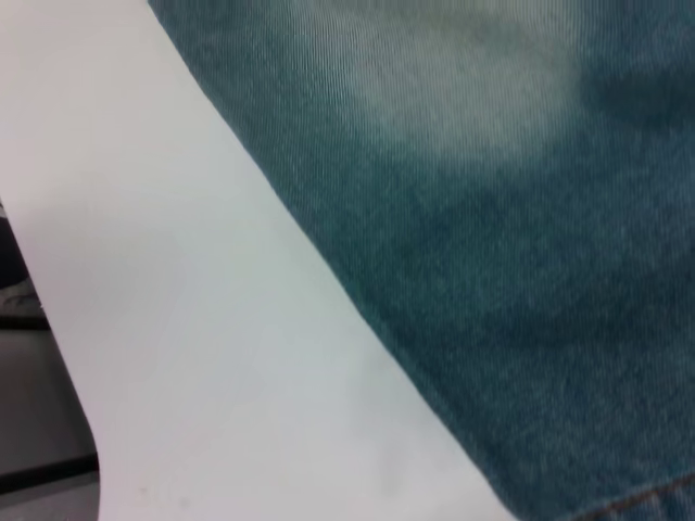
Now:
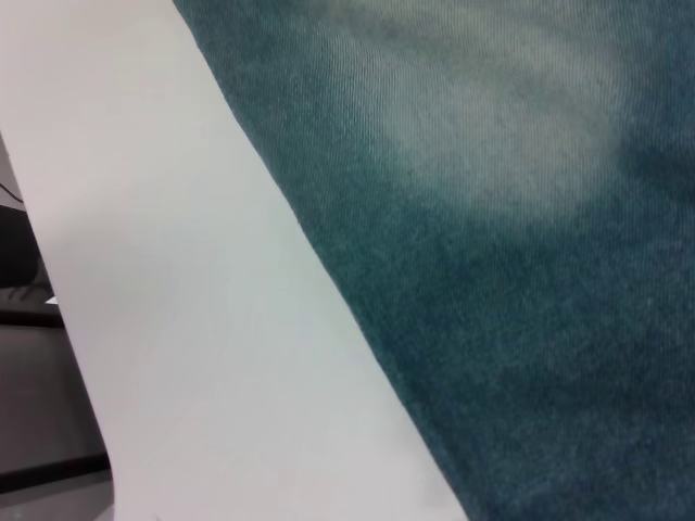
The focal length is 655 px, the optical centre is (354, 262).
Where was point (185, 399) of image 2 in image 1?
[168, 372]
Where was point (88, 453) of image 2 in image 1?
[83, 453]
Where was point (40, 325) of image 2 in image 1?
[30, 328]
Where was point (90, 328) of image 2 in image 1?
[72, 309]
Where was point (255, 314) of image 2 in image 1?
[233, 283]
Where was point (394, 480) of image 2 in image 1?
[376, 434]
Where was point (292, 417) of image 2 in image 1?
[274, 381]
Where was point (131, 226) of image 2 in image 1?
[107, 206]
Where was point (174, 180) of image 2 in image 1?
[146, 158]
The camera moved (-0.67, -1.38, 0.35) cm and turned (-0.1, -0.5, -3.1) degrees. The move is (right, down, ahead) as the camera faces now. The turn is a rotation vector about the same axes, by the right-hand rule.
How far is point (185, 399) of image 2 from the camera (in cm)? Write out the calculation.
In image 1: (168, 372)
Lens distortion: small
Without the rotation = (168, 372) rotated by (0.1, 0.5, 3.1) degrees = (169, 361)
Parallax in y = 361 - 399 = -38 px
Pixels from centre = 361 - 262 = 99 px
Depth = (focal length * move down - pixels from centre * move ahead) / parallax = (655 * (-1.38) - 99 * 0.35) / (-38) = (-903.9 - 34.65) / (-38) = -938.55 / (-38) = 24.7 cm
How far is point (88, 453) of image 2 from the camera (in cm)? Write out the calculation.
In image 1: (83, 453)
Lens distortion: small
Without the rotation = (83, 453) rotated by (0.1, 0.5, 3.1) degrees = (80, 436)
Parallax in y = 436 - 453 = -17 px
Pixels from centre = 436 - 262 = 174 px
Depth = (focal length * move down - pixels from centre * move ahead) / parallax = (655 * (-1.38) - 174 * 0.35) / (-17) = (-903.9 - 60.9) / (-17) = -964.8 / (-17) = 56.8 cm
